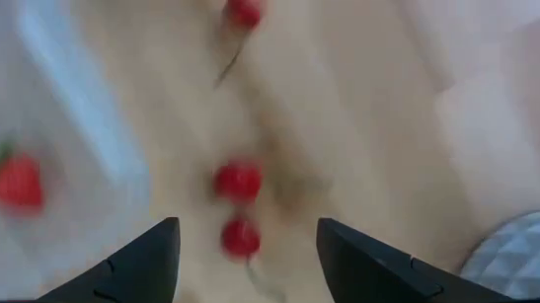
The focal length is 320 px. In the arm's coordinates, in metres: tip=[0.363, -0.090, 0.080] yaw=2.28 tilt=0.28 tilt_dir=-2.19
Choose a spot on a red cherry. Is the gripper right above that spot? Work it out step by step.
Red cherry: at (240, 233)
Spot straight below the gripper: (253, 197)
Offset right in the picture ≈ -0.007 m
Offset up in the picture ≈ -0.020 m
Picture right, in the arm's axes = (cos(yaw), sin(yaw)) = (cos(2.28), sin(2.28)) = (-0.651, 0.759)
Picture up, in the arm's axes = (-sin(yaw), cos(yaw)) = (-0.759, -0.651)
Move = offset right × picture right + offset up × picture up = -0.007 × (-0.651, 0.759) + (-0.020) × (-0.759, -0.651) = (0.020, 0.008) m
Goal = tip + move = (0.363, -0.090) + (0.020, 0.008) = (0.383, -0.082) m
Distance to move = √(0.020² + 0.008²) = 0.022 m
Lined up (within 0.02 m)? 0.022 ≥ 0.02, so no
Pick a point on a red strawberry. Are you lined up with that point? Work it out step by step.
Red strawberry: at (9, 186)
Spot straight below the gripper: (253, 197)
Offset right in the picture ≈ -0.132 m
Offset up in the picture ≈ 0.008 m
Picture right, in the arm's axes = (cos(yaw), sin(yaw)) = (cos(2.28), sin(2.28)) = (-0.651, 0.759)
Picture up, in the arm's axes = (-sin(yaw), cos(yaw)) = (-0.759, -0.651)
Move = offset right × picture right + offset up × picture up = -0.132 × (-0.651, 0.759) + 0.008 × (-0.759, -0.651) = (0.080, -0.105) m
Goal = tip + move = (0.363, -0.090) + (0.080, -0.105) = (0.443, -0.195) m
Distance to move = √(0.080² + (-0.105)²) = 0.132 m
Lined up (within 0.02 m)? 0.132 ≥ 0.02, so no
